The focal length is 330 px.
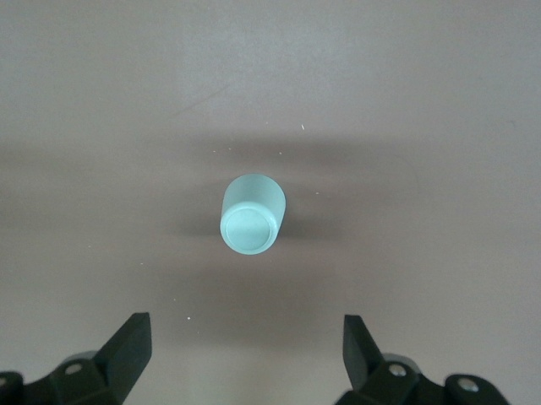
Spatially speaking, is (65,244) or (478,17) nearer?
(478,17)

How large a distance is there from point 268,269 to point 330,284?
0.276ft

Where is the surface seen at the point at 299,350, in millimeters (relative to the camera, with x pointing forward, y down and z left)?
(466, 210, -39)

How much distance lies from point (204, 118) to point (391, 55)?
21.3 centimetres

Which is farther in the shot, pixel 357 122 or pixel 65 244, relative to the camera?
pixel 65 244

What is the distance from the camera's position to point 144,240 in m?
0.416

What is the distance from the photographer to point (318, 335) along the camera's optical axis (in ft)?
1.499

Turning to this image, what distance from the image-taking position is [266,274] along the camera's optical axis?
1.407 ft

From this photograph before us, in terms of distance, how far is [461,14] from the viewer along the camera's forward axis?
13.02 inches

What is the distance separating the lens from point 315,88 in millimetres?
356

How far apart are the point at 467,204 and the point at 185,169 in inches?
13.46

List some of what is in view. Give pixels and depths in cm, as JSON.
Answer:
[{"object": "mint cup", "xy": [250, 216], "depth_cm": 31.5}]

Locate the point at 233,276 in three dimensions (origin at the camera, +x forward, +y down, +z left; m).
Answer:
(0.430, 0.095, 0.051)

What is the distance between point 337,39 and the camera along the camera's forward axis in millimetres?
340

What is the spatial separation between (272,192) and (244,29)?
174mm

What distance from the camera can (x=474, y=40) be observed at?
13.30 inches

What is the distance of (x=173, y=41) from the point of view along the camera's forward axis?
13.53 inches

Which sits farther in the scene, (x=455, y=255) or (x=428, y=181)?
(x=455, y=255)
